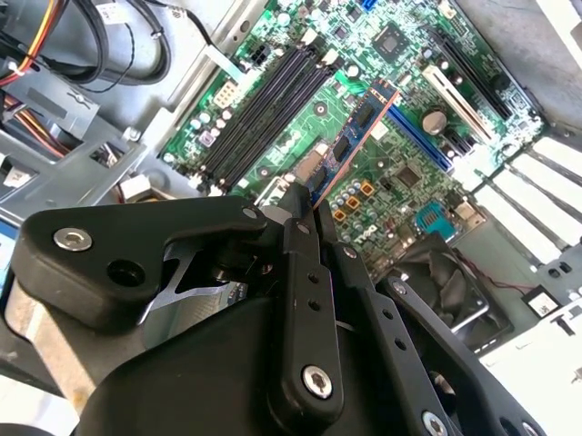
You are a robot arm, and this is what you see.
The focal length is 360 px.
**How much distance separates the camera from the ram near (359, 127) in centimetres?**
roughly 14.0 cm

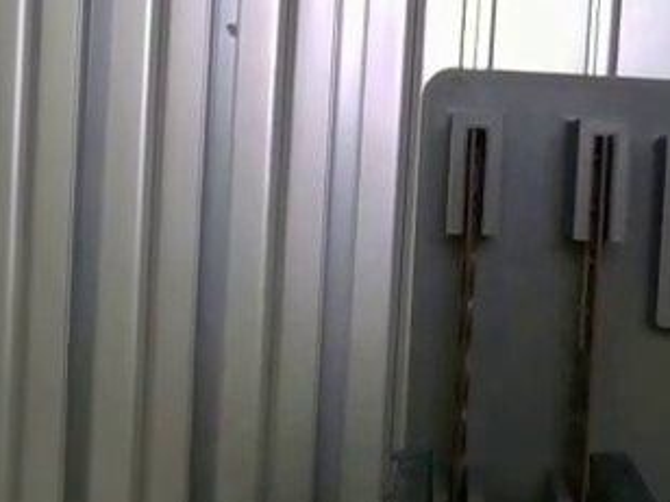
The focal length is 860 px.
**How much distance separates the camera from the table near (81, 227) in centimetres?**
roughly 28.2 cm

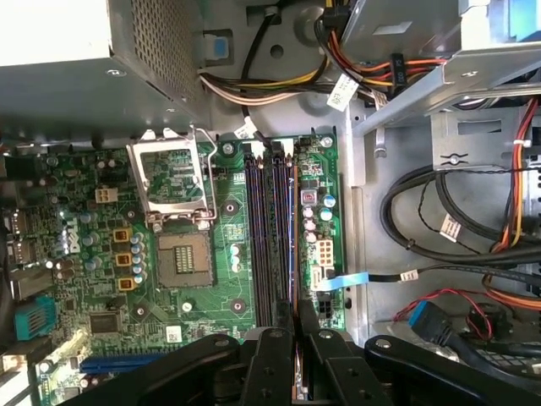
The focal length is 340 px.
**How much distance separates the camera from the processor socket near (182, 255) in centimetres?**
roughly 25.2 cm

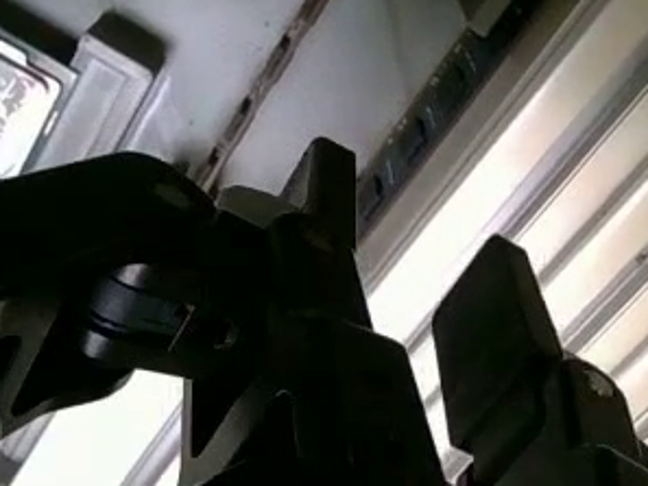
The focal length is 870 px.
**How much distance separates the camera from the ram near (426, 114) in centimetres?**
roughly 20.1 cm

